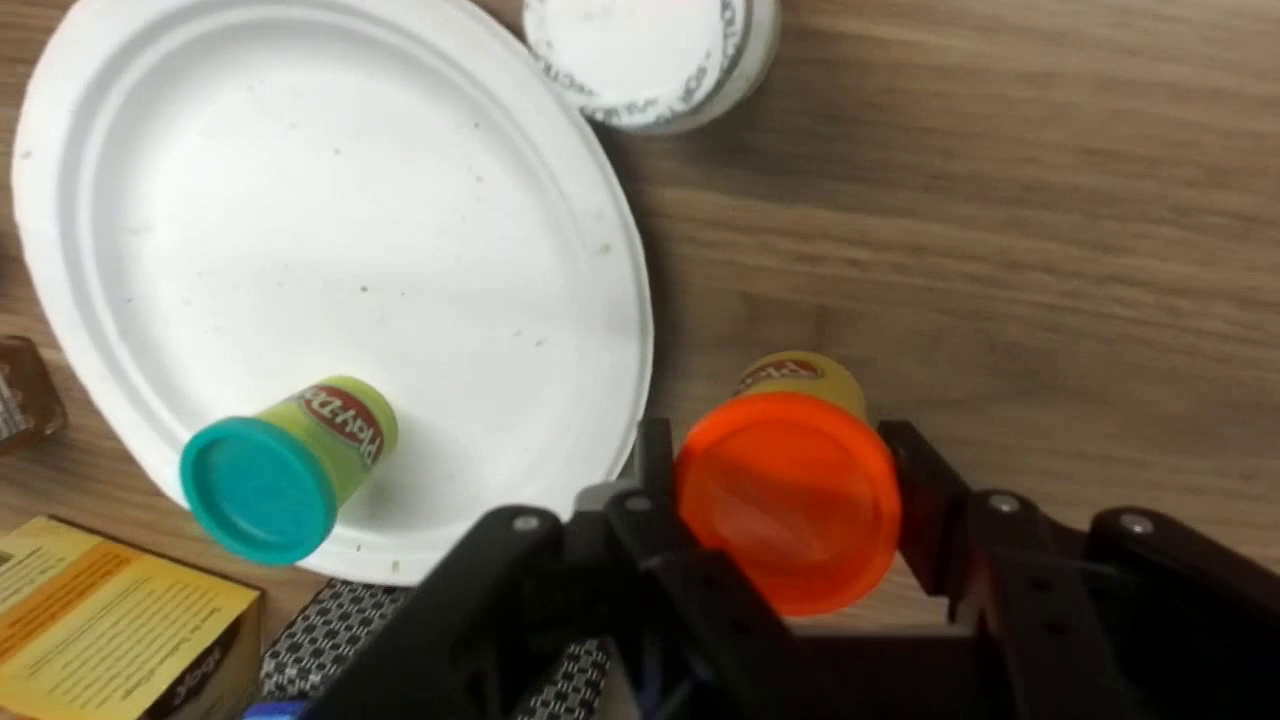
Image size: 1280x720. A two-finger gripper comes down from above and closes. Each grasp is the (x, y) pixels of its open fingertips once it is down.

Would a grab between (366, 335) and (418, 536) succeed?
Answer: No

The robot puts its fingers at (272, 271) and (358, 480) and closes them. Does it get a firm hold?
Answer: No

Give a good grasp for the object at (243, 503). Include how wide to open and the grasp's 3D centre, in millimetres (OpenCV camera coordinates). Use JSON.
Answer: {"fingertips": [[232, 370], [382, 526]], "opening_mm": 73, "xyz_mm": [-115, 30, 252]}

